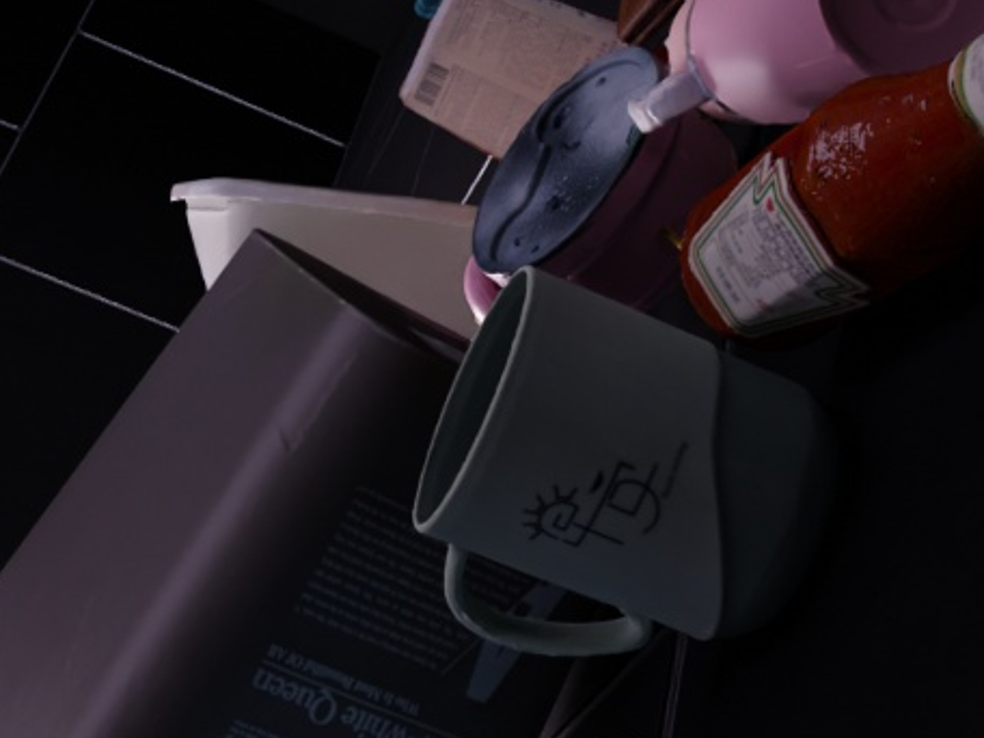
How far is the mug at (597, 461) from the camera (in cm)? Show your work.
Edges: (438, 415), (809, 565)
Physical span ≈ 11.9 cm
Span in pixels = sqrt((809 - 438)^2 + (565 - 415)^2) = 400 px
Focal length ≈ 1980 px
Depth = focal length * physical span / span in pixels = 1980 * 11.9 / 400 = 58.9 cm
